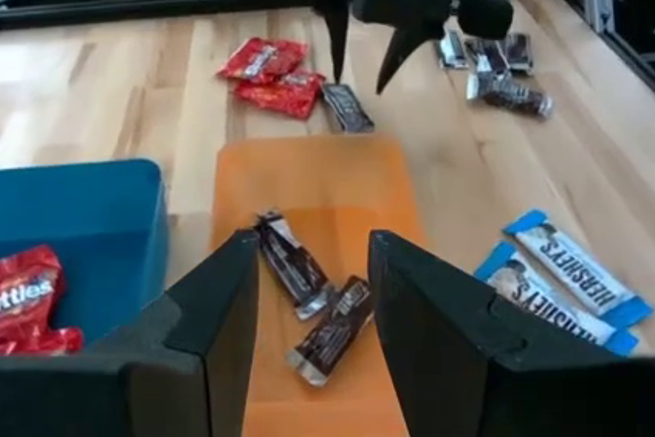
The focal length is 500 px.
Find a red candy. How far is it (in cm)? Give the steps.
Position in the image: (267, 58)
Edges: (229, 57), (297, 64)
Apparent span = √((297 − 229)² + (64 − 57)²) = 68 px
Actual span ≈ 7.5 cm
Depth = focal length × actual span / apparent span = 500 × 7.5 / 68 = 55.1 cm
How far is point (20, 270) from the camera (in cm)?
35.2
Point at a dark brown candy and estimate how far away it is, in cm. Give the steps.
Position in the image: (315, 357)
Edges: (322, 319), (351, 342)
Apparent span = √((351 − 322)² + (342 − 319)²) = 37 px
Actual span ≈ 2.2 cm
Depth = focal length × actual span / apparent span = 500 × 2.2 / 37 = 29.7 cm
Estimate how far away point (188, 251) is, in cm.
37.4
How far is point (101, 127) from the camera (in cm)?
48.4
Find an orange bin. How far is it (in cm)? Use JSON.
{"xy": [332, 178], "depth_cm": 37.9}
